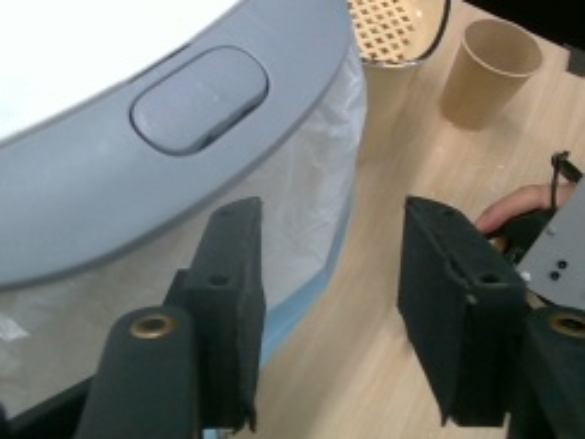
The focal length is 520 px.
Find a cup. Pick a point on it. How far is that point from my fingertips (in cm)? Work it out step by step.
Where the fingertips would meet: at (327, 243), depth: about 11.4 cm
Cup: at (483, 82), depth: about 44.3 cm
Forward = object depth - fingertip depth = 44.3 - 11.4 = 32.9 cm
Right of the fingertips: about 16.1 cm
Down from the fingertips: about -11.5 cm
Total distance = sqrt(forward^2 + right^2 + down^2) = sqrt(32.9^2 + 16.1^2 + (-11.5)^2) = 38.4 cm
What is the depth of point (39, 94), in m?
0.130
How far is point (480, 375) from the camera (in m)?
0.078
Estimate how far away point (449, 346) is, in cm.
8.0
